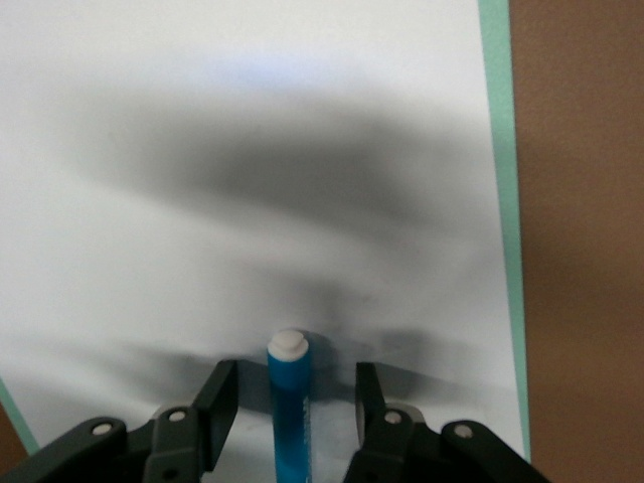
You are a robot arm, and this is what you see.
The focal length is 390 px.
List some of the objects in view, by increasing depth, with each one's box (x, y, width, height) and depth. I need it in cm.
- green tape: [479, 0, 51, 461], 11.8 cm
- white paper sheet: [0, 0, 522, 482], 13.6 cm
- blue marker: [268, 330, 43, 153], 14.2 cm
- green tape: [0, 379, 39, 76], 17.4 cm

